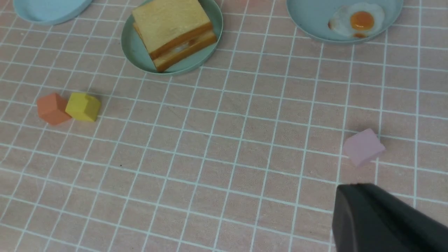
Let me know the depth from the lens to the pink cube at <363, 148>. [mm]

Approximately 407 mm

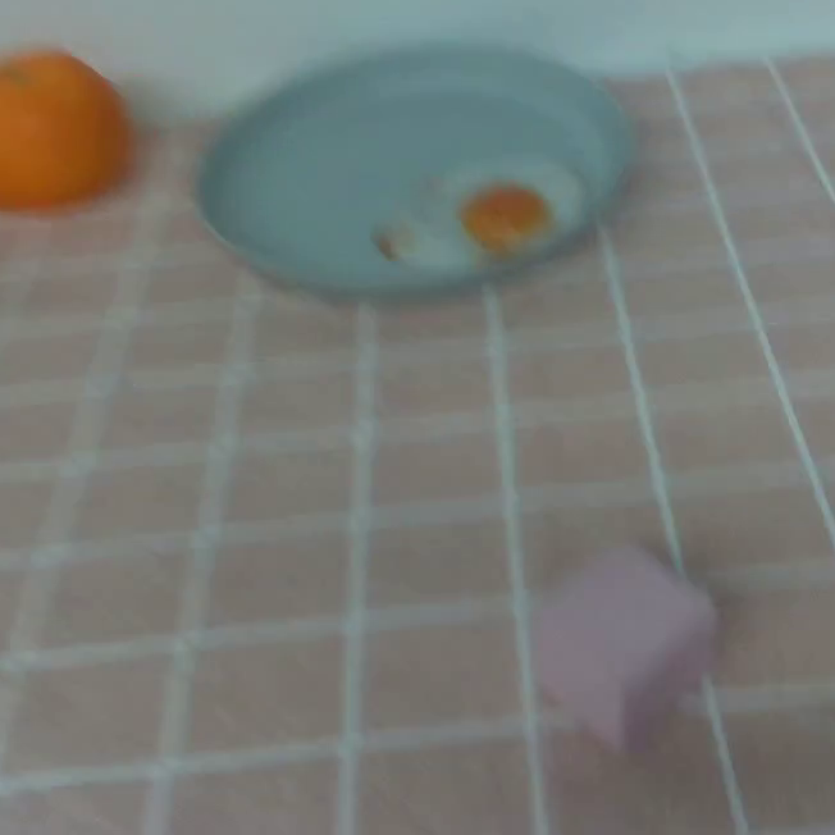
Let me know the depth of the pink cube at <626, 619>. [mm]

Approximately 287 mm

